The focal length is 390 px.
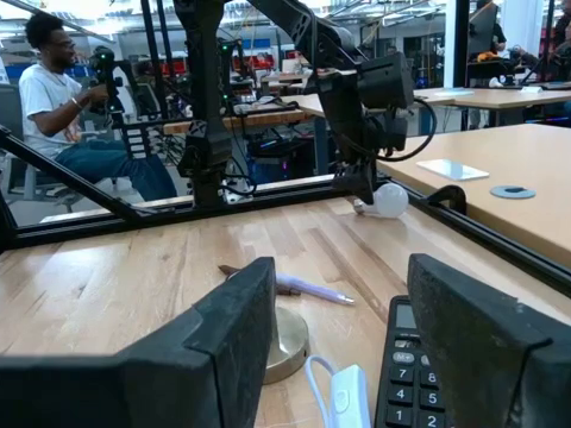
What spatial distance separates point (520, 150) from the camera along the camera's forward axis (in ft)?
3.27

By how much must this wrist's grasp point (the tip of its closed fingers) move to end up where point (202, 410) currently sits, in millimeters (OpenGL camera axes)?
(-30, -9, 54)

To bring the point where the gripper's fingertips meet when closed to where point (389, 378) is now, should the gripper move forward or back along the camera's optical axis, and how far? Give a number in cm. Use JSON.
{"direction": "forward", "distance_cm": 17.4}

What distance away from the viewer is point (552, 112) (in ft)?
8.18

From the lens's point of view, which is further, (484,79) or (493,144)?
(484,79)

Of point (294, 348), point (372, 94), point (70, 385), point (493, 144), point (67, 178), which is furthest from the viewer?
point (493, 144)

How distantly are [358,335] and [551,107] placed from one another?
2863 millimetres

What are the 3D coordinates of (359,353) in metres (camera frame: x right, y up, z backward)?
(0.067, -0.126, -0.344)

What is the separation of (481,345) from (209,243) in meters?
0.59

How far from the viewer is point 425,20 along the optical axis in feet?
14.54

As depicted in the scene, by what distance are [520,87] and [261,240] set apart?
294.6cm

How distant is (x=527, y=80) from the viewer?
3.04 metres

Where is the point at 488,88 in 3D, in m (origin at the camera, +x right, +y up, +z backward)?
(1.553, 0.961, -2.839)

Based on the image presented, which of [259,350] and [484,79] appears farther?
[484,79]

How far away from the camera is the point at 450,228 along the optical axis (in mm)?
588

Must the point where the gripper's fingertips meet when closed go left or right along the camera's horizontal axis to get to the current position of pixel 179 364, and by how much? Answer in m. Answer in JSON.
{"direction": "left", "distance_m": 0.031}

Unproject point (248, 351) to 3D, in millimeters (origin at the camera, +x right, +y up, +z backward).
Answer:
(-7, -27, -76)

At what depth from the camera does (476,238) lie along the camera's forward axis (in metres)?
0.54

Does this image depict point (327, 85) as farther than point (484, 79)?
No

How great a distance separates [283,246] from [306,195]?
21.1cm

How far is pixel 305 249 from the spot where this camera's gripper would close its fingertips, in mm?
468

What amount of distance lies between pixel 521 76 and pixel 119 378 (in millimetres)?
3801

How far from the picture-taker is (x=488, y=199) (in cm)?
66.6

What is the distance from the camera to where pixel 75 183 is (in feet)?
2.27

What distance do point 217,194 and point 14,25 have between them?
4392mm

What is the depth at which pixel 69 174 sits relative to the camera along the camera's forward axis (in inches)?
27.19

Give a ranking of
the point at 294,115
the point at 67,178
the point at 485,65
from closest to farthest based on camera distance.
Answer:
the point at 67,178 → the point at 294,115 → the point at 485,65
